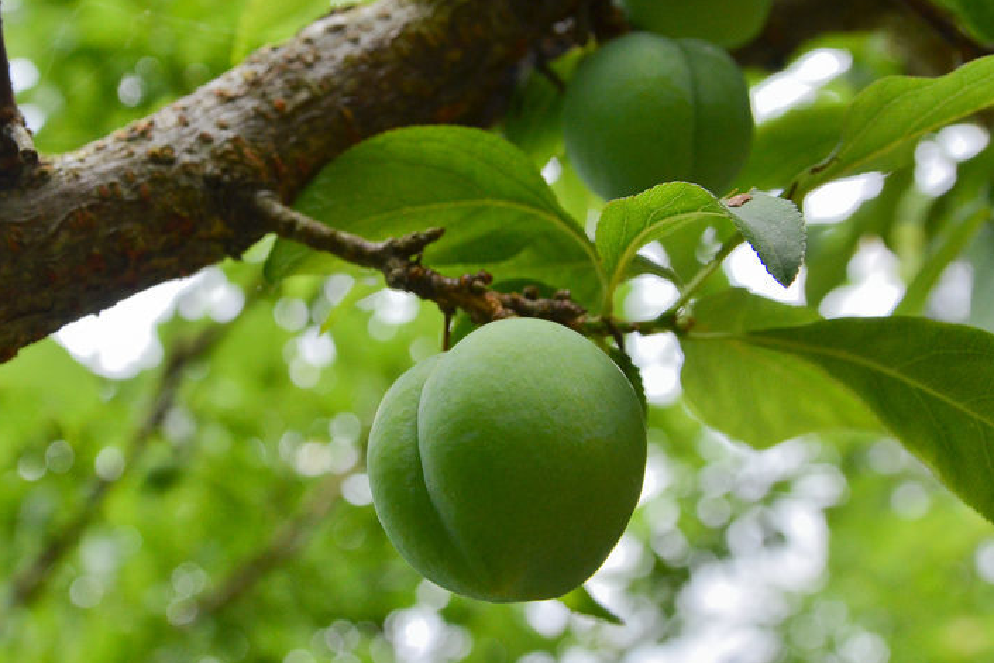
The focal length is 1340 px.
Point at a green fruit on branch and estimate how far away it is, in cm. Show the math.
Position in the image: (508, 463)
Edges: (419, 570), (601, 350)
Span in the image = √((601 − 419)² + (570 − 350)²) = 286 px
True span ≈ 3.8 cm
Depth = focal length × true span / span in the image = 1340 × 3.8 / 286 = 17.8 cm
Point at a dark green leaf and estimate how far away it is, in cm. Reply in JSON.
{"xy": [932, 107], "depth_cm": 20.4}
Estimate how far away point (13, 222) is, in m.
0.210
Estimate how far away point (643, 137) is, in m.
0.227
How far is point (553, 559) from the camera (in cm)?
17.6
